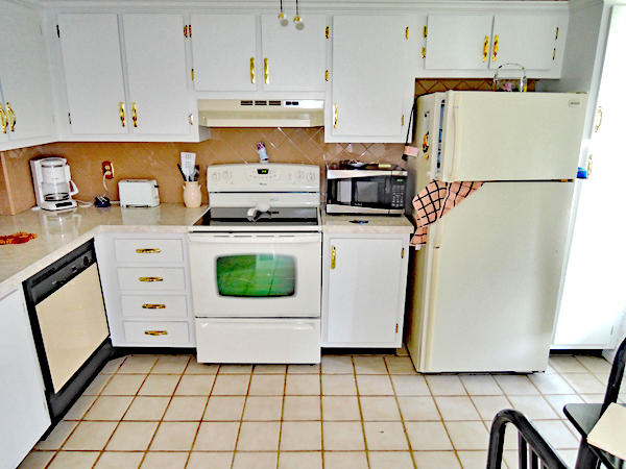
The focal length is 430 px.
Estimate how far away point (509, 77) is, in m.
2.305
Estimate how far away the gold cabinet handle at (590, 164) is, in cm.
239.1
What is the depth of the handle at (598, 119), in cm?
232.8
